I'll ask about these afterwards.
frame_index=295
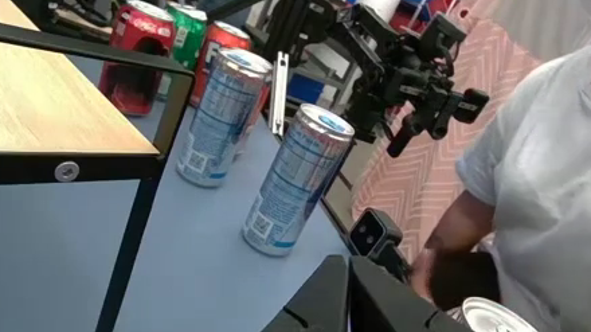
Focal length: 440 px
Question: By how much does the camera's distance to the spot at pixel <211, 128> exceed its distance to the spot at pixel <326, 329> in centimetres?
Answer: 39.0 centimeters

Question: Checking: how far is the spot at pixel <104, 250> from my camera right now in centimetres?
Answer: 35.2 centimeters

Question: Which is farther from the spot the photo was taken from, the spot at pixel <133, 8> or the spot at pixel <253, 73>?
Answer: the spot at pixel <133, 8>

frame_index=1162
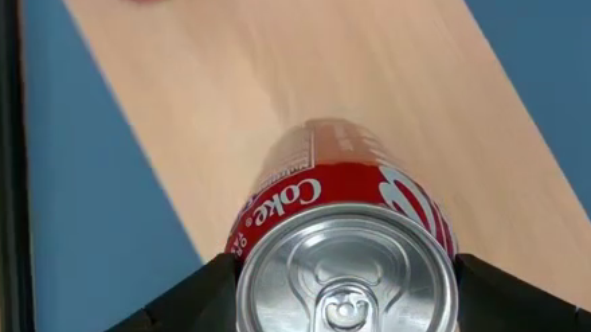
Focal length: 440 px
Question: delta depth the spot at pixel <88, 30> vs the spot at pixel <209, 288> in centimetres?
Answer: 18.9 centimeters

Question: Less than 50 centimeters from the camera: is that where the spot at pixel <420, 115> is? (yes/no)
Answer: yes

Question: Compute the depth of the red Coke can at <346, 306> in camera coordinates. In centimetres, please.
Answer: 9.7 centimeters

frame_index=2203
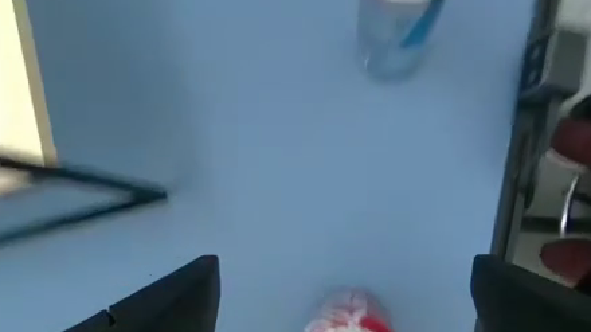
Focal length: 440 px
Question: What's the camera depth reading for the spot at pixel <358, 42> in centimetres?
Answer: 38.3 centimeters

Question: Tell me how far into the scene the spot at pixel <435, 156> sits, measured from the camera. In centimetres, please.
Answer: 38.4 centimeters

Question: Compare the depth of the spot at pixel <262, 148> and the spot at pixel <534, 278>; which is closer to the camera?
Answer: the spot at pixel <534, 278>

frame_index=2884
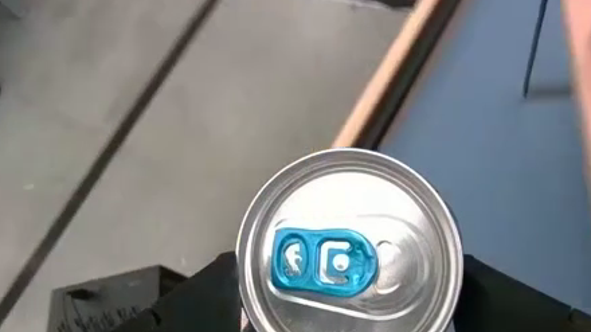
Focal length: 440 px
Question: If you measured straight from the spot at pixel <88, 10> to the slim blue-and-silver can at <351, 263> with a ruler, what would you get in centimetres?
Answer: 259.4 centimeters

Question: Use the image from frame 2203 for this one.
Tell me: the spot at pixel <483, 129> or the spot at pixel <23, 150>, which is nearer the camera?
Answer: the spot at pixel <23, 150>

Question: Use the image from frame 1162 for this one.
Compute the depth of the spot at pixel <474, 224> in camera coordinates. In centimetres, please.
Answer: 25.6 centimeters

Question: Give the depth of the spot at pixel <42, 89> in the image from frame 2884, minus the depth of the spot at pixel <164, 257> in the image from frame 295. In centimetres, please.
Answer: 174.1 centimeters

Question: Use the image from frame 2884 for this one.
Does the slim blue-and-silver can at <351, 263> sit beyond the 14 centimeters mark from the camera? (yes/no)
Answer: no

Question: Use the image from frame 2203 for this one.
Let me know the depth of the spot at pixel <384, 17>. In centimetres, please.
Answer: 27.1 centimeters

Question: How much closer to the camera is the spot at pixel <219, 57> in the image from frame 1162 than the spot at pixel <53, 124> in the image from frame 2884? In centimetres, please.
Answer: 170.2 centimeters

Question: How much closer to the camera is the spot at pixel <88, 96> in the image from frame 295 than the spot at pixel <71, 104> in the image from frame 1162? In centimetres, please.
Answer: 18.7 centimeters

